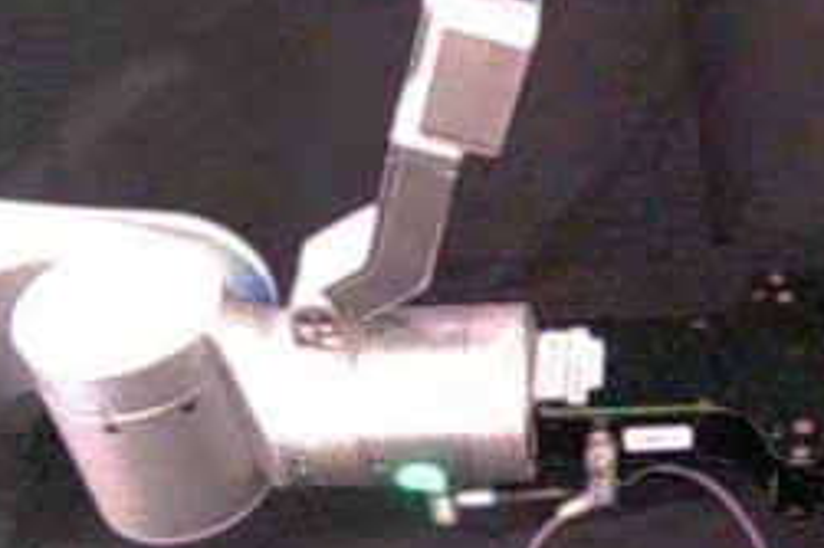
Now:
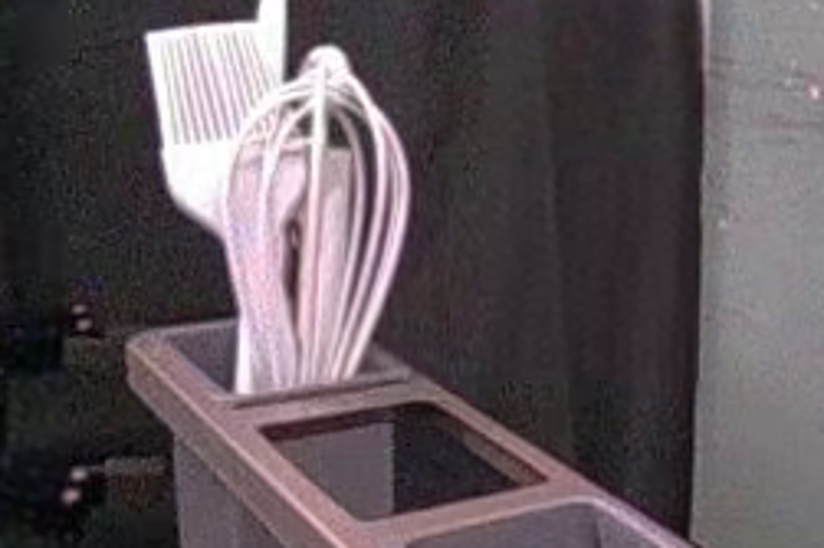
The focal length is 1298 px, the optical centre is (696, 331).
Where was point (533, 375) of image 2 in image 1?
out of view
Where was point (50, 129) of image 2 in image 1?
[740, 39]
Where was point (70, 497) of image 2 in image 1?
out of view
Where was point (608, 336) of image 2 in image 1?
out of view
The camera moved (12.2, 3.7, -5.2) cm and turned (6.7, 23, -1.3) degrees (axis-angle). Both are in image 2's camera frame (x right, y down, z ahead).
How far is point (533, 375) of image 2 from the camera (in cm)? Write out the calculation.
Same point in image 1: out of view, so can't triangulate
Depth ≈ 105.1 cm
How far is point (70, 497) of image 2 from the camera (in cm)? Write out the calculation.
Same point in image 1: out of view, so can't triangulate
Depth ≈ 42.2 cm
